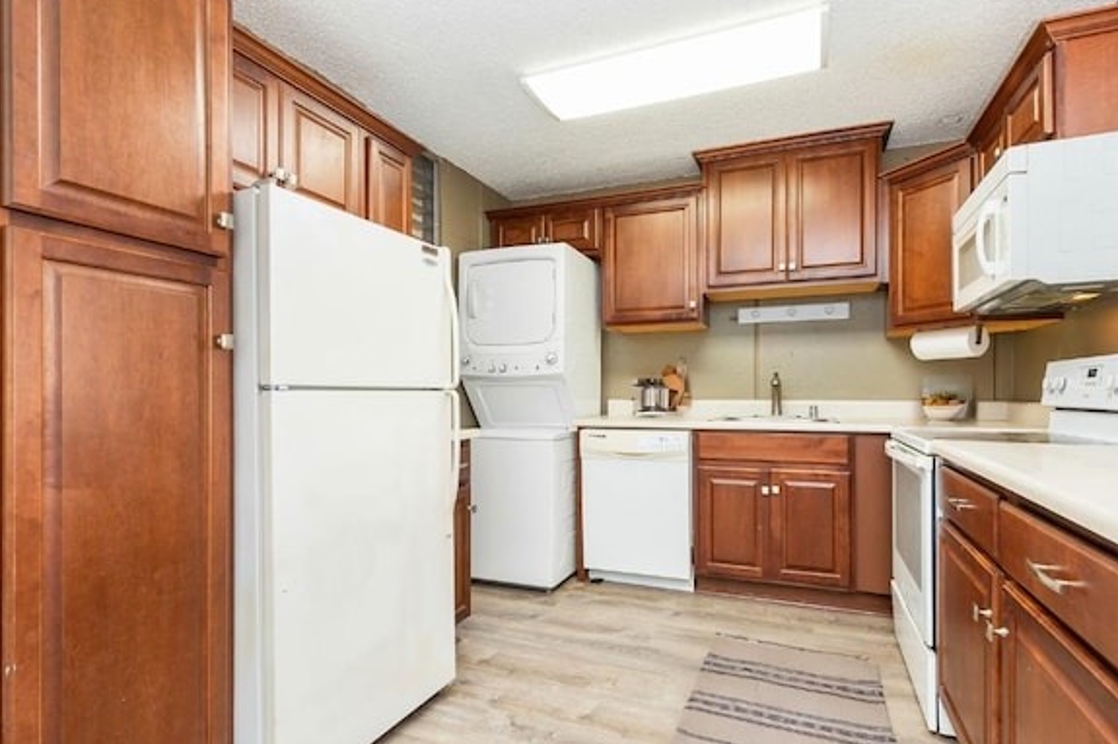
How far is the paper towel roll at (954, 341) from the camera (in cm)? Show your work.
Endpoints: (909, 347), (990, 340)
Actual size ~ 38.8 cm
Size in the image = sqrt((990 - 909)**2 + (347 - 340)**2) = 81 px
Focal length ~ 580 px
Distance = focal length * actual size / size in the image = 580 * 38.8 / 81 = 277.8 cm
